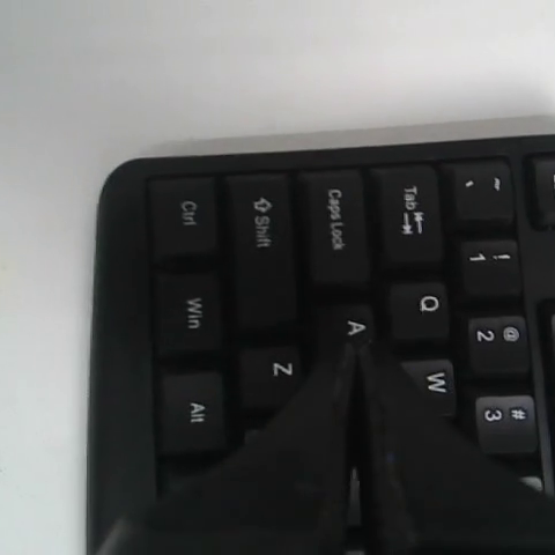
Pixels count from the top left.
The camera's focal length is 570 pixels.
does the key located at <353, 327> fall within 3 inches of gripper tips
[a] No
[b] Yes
[b]
